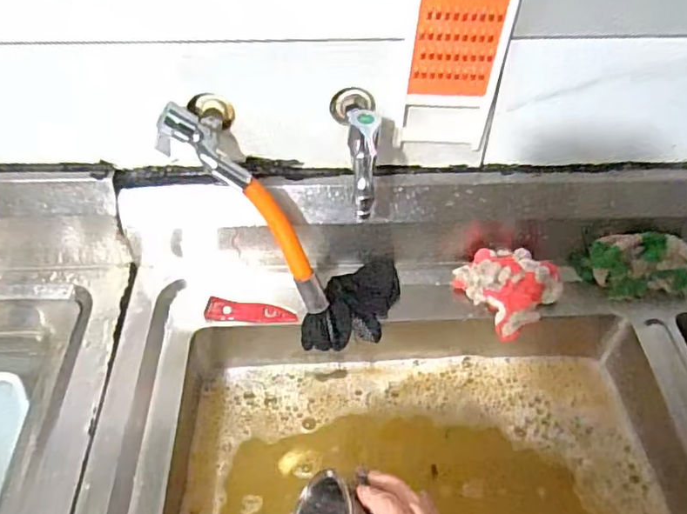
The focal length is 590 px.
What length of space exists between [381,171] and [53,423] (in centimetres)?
42.9

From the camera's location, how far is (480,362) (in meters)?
0.758

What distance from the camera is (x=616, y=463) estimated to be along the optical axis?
66.7 centimetres

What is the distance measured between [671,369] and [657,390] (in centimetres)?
2.9

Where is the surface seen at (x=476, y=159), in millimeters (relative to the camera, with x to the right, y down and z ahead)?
(153, -112, 675)

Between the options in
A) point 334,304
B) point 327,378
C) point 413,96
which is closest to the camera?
point 413,96

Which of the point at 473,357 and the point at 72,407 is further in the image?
the point at 473,357

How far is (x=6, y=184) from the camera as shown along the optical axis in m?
0.667

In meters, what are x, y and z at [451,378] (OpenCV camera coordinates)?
(0.136, 0.154, 0.743)

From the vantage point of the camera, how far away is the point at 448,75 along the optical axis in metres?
0.581

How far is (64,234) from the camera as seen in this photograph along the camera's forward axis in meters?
0.707

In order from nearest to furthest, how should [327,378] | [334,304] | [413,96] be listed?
[413,96] < [334,304] < [327,378]

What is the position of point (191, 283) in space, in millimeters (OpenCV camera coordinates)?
(-183, 31, 713)

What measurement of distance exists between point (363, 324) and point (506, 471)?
0.229m

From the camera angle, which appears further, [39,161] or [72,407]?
[39,161]

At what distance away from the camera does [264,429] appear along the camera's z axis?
0.690m

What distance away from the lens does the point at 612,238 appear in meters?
0.710

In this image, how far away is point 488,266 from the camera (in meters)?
0.670

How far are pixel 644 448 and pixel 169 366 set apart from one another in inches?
21.28

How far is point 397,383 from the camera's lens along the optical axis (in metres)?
0.737

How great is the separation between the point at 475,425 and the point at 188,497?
0.334 metres

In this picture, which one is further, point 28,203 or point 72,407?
point 28,203

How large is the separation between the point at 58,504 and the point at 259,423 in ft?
0.752
